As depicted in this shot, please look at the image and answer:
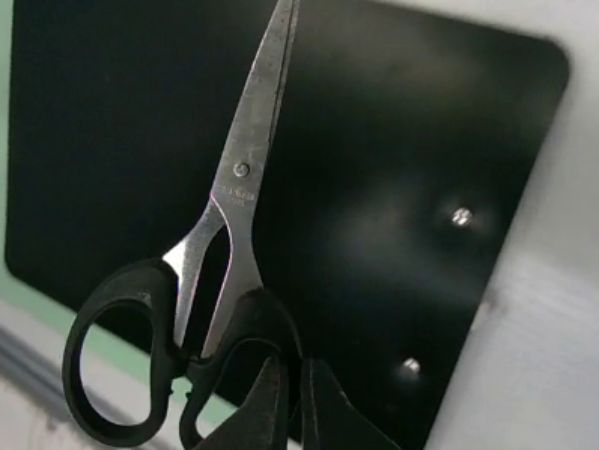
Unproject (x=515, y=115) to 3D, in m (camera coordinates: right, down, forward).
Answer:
(0.082, -0.041, 0.229)

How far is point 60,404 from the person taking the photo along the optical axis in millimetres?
411

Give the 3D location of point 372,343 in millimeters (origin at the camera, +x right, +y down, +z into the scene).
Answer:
(34, 56, 273)

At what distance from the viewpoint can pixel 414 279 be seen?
258 millimetres

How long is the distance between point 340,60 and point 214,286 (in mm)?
152

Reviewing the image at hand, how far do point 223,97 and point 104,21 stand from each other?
0.287 ft

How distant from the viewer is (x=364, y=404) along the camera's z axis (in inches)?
11.05

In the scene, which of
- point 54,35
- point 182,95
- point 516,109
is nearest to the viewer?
point 516,109

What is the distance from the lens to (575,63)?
22.2cm

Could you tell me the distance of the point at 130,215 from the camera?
0.340 m

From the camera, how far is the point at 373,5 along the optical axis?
252mm

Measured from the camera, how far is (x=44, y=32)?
350 millimetres

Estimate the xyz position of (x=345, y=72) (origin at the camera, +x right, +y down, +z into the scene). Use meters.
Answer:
(0.020, -0.065, 0.261)

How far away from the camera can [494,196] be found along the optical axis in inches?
9.29

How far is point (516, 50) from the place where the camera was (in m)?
0.226

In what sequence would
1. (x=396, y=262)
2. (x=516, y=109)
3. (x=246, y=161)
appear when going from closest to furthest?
(x=246, y=161)
(x=516, y=109)
(x=396, y=262)

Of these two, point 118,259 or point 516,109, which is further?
point 118,259

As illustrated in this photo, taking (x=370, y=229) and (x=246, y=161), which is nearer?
(x=246, y=161)

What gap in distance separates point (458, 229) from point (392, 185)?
34mm

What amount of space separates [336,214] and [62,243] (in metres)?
0.196

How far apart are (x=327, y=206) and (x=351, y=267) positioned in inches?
1.17

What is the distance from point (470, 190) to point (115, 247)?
0.211 m
